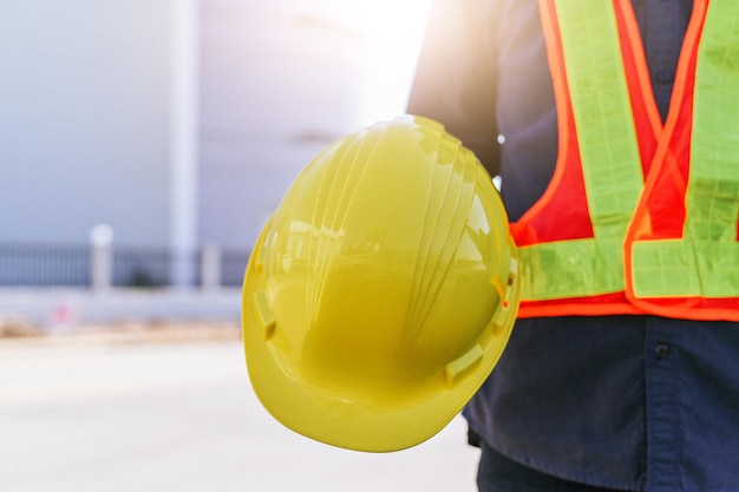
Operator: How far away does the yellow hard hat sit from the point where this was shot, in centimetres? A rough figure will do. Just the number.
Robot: 87
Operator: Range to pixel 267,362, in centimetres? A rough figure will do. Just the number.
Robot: 88
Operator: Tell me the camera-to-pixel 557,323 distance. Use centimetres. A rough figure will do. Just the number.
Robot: 88
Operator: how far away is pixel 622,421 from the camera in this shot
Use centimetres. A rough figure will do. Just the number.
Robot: 88
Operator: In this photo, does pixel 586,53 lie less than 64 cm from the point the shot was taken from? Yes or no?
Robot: No.
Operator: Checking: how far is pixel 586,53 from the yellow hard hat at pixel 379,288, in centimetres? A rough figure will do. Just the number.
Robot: 24
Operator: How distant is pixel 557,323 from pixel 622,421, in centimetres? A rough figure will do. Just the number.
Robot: 9
